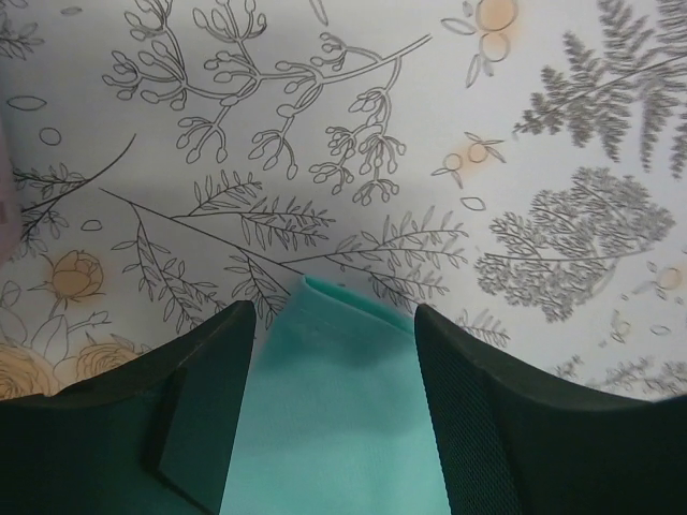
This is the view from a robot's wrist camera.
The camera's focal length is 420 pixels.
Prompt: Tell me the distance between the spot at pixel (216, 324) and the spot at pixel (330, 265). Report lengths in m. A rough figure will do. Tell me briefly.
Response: Roughly 0.05 m in a straight line.

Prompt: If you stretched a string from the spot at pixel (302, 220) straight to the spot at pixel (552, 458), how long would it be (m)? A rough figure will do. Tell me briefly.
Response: About 0.11 m.

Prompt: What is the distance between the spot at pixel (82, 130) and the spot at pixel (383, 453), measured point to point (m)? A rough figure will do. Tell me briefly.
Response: That's roughly 0.16 m.

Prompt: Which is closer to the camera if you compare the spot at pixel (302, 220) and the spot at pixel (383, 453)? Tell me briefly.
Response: Pretty sure it's the spot at pixel (302, 220).

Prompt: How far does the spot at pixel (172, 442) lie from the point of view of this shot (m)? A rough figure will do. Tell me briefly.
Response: Approximately 0.08 m.

